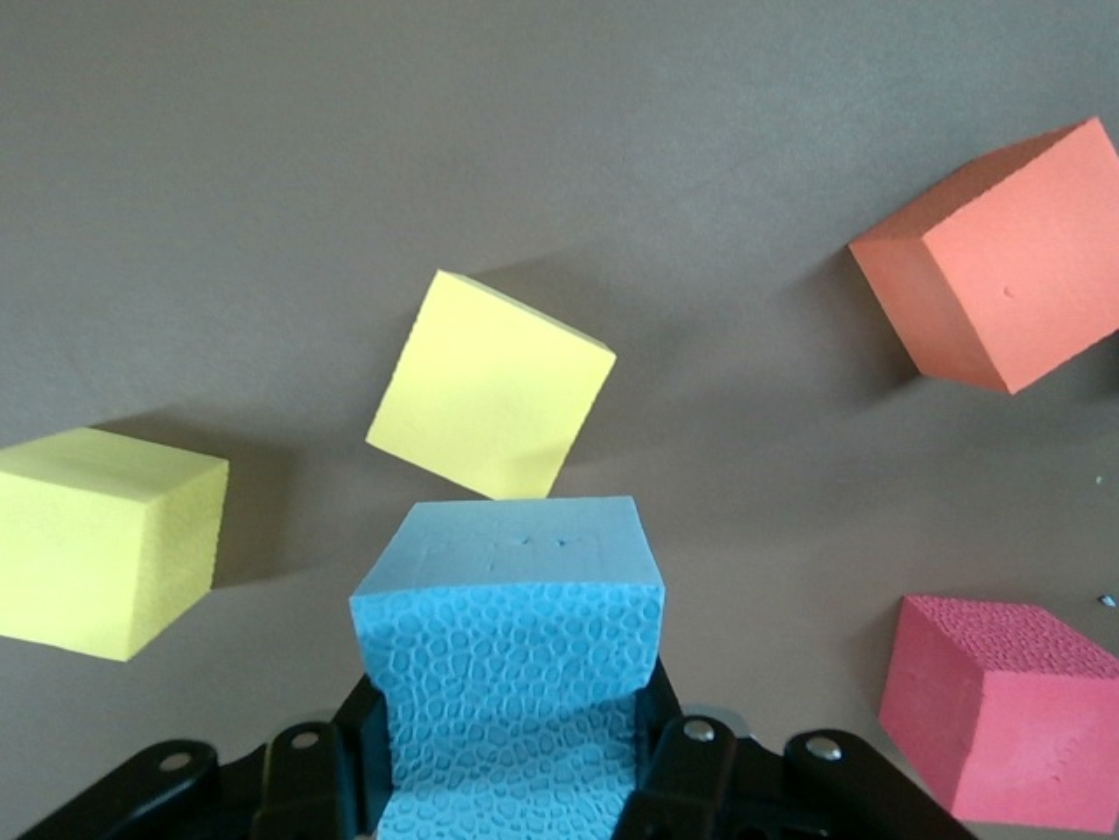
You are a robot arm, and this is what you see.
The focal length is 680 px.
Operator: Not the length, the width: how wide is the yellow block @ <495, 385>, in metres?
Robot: 0.061 m
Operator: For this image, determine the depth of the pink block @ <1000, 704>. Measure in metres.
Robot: 0.235 m
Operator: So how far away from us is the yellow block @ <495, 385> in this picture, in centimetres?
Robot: 21.4 cm
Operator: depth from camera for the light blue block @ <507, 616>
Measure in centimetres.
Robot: 12.6 cm
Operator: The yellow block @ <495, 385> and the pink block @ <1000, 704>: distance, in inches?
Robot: 8.2 in
